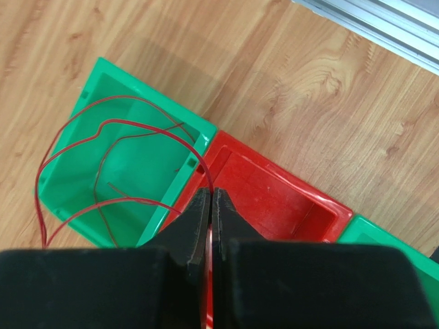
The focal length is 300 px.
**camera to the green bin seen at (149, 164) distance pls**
32.6 cm.

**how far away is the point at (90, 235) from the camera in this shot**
29.7 cm.

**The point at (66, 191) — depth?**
30.0 cm.

